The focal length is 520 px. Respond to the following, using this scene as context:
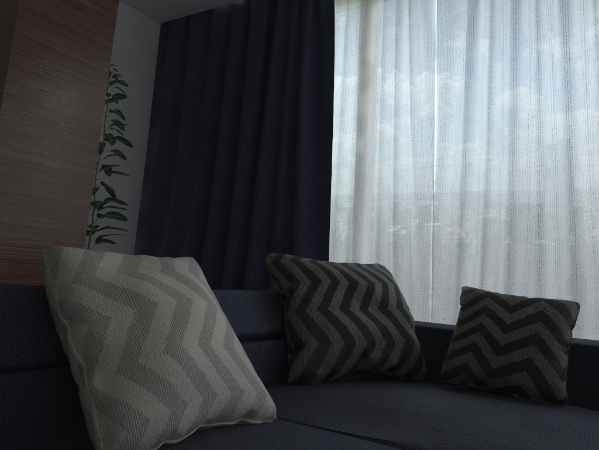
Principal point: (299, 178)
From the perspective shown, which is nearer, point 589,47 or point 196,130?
point 589,47

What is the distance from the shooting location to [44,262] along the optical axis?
1084 mm

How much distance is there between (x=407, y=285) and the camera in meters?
2.77

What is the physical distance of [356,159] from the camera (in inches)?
119

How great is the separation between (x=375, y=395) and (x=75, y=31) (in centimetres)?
193

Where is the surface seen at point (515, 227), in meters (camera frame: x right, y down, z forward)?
(1.05, 0.23, 2.51)

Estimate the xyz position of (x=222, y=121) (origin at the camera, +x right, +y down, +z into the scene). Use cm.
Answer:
(-53, -39, 353)

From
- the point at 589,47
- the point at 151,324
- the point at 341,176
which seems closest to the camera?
the point at 151,324

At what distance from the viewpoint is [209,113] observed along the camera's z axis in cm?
365

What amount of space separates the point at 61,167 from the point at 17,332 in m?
1.29

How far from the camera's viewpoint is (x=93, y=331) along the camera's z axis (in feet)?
3.25

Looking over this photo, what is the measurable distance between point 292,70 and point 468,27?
3.68 ft

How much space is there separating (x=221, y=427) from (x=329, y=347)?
64 centimetres

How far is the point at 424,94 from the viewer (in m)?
2.92

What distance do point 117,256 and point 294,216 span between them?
1.96 meters

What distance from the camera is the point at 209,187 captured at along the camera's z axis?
3.58 meters

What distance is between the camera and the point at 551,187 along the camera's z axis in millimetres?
2509

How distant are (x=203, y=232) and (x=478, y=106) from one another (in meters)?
1.94

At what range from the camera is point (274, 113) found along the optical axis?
336 centimetres

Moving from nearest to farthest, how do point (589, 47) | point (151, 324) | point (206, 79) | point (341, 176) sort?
point (151, 324) < point (589, 47) < point (341, 176) < point (206, 79)

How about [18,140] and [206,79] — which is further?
[206,79]

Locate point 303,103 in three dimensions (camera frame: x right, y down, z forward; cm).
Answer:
(3, -47, 323)

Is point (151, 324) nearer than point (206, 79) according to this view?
Yes
